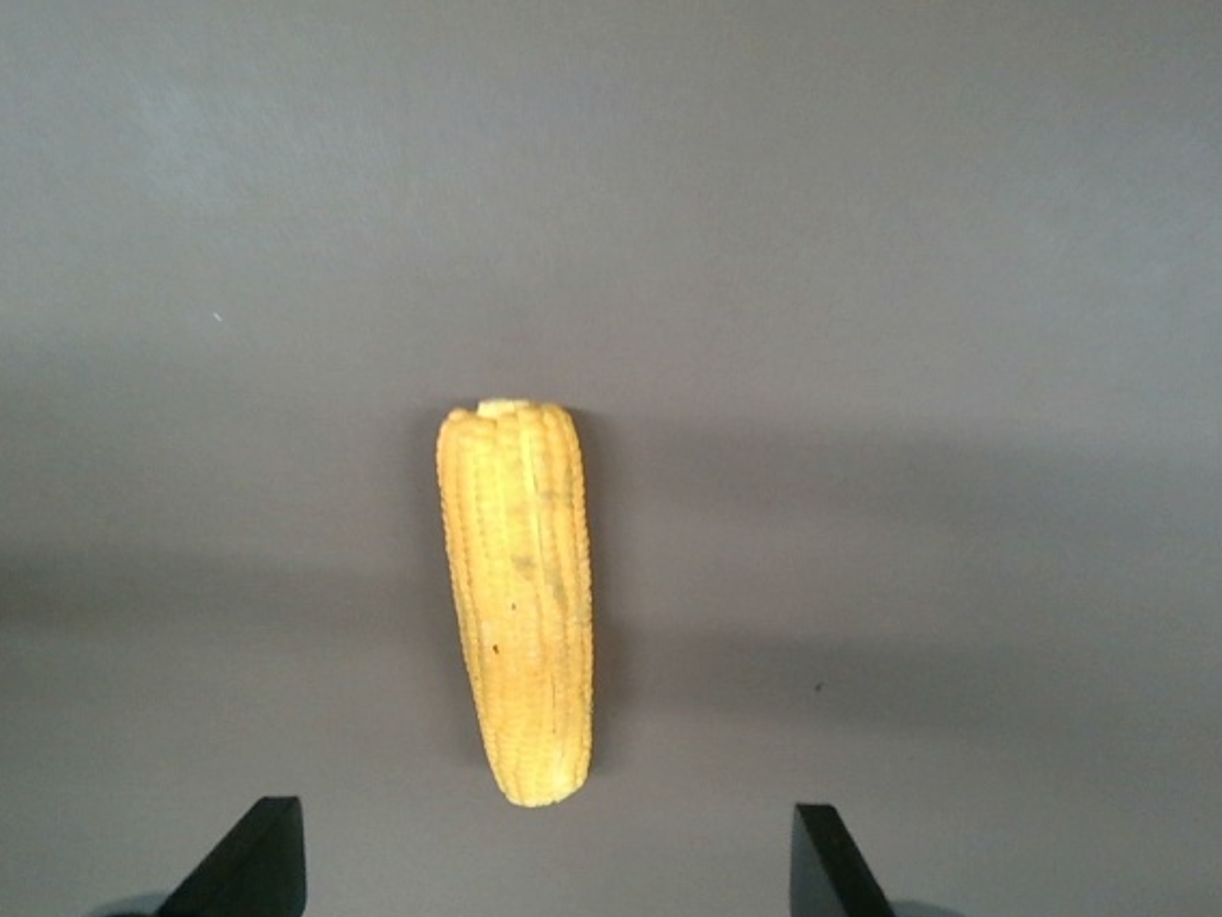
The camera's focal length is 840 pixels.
**Question:** Is the corn seen at (519, 627) small enough across to fit a 90 mm opening? Write 1 for yes and 0 for no.
**Answer:** 1

**Question:** How long is the corn seen at (519, 627) physically? Answer in millimeters. Digits only.
**Answer:** 156

**Question:** Quick one: depth of the corn seen at (519, 627)? Answer in millimeters. Digits only.
**Answer:** 295

